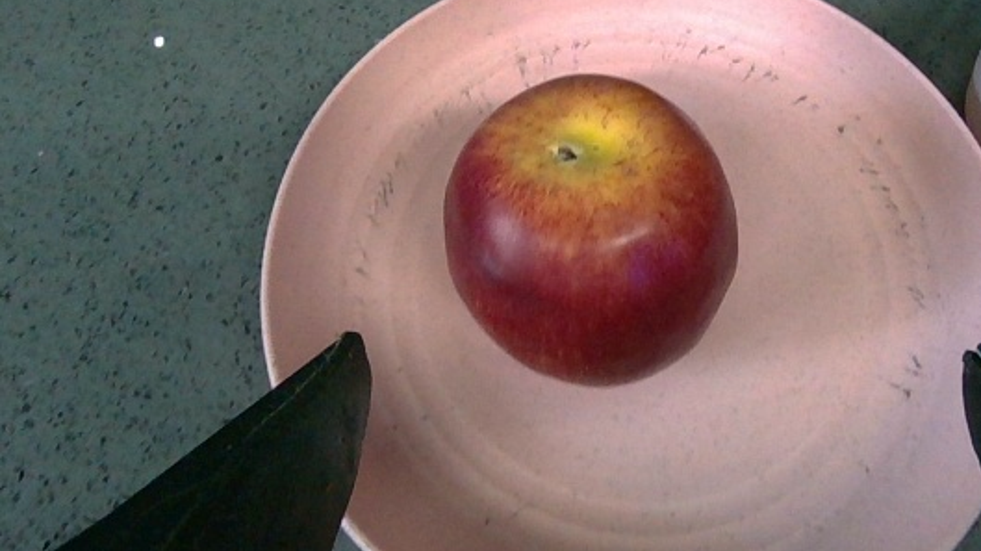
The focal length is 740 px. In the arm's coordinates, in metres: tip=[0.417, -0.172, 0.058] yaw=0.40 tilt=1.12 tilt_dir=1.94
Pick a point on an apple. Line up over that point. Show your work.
Apple: pixel (588, 225)
Where the gripper would land: (591, 534)
Offset right in the picture ≈ -0.007 m
Offset up in the picture ≈ 0.051 m
Picture right, in the arm's axes = (cos(yaw), sin(yaw)) = (cos(0.40), sin(0.40)) = (0.921, 0.389)
Picture up, in the arm's axes = (-sin(yaw), cos(yaw)) = (-0.389, 0.921)
Move = offset right * picture right + offset up * picture up = -0.007 * (0.921, 0.389) + 0.051 * (-0.389, 0.921) = (-0.026, 0.044) m
Target = tip + move = (0.417, -0.172) + (-0.026, 0.044) = (0.391, -0.128) m
Length of the move = sqrt((-0.026)^2 + 0.044^2) = 0.051 m
Lined up before the move (within 0.02 m)? 0.051 >= 0.02, so no
